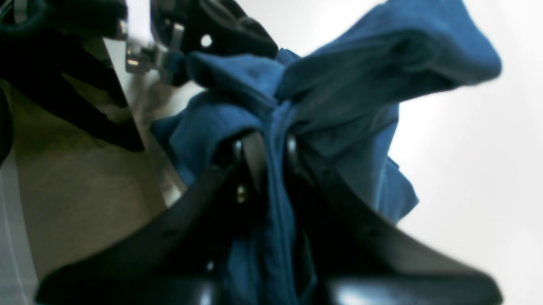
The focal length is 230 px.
What's the z-distance of the spot at pixel (469, 246) from the camera? Tell me briefly. Roughly 18.4 cm from the viewpoint.
Measure the spot at pixel (483, 14) to the spot at pixel (66, 145), straight line. Tell me briefly. It comes to 149.7 cm.
If you measured from the camera, how much farther would the spot at pixel (66, 145) be than the spot at pixel (420, 226)? Tell me briefly. 92.2 cm farther.
So how far is the spot at pixel (420, 226) from the spot at pixel (524, 189)? Tell me briefly. Estimated: 9.0 cm.
Camera distance of the spot at pixel (329, 173)? Tell me briefly. Looks like 8.2 cm.
Can you tell how far the spot at pixel (447, 157) is from the camera? Tell me briefly. I'd say 20.0 cm.
